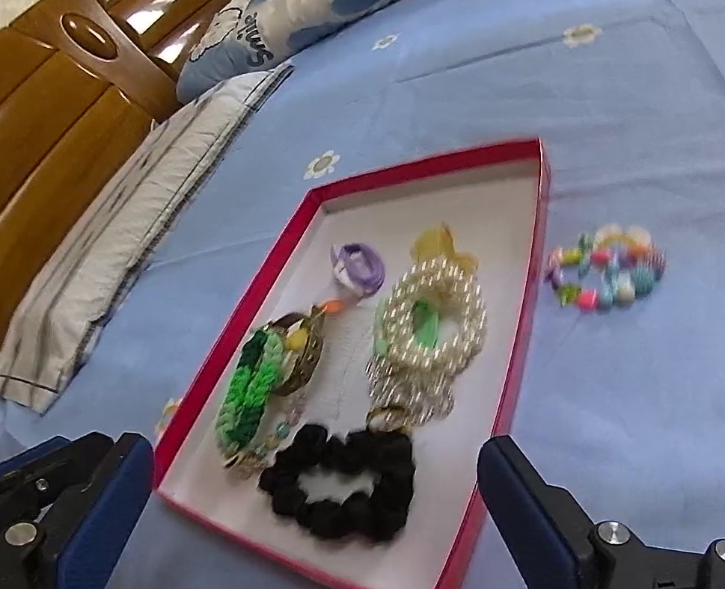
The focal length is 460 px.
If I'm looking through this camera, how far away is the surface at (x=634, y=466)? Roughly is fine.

Approximately 16 centimeters.

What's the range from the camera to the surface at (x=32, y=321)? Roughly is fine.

Approximately 57 centimeters.

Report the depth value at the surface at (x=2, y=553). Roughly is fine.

Approximately 5 centimeters.

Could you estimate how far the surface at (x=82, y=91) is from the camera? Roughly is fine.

Approximately 90 centimeters.

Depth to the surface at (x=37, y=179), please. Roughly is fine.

Approximately 82 centimeters.

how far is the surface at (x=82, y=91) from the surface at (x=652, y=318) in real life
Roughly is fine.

Approximately 119 centimeters.

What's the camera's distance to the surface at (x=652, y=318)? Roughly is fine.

Approximately 19 centimeters.

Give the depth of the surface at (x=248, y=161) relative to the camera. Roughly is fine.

Approximately 63 centimeters.

